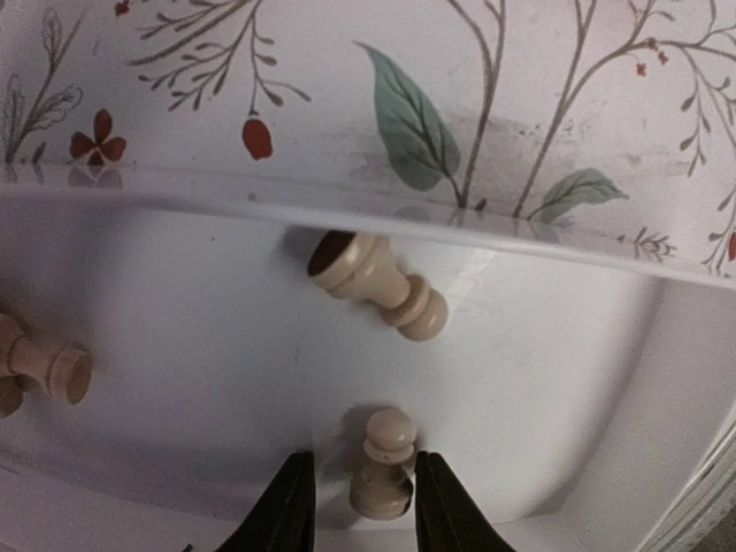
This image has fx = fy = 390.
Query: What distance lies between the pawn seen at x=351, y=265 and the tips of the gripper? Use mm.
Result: 59
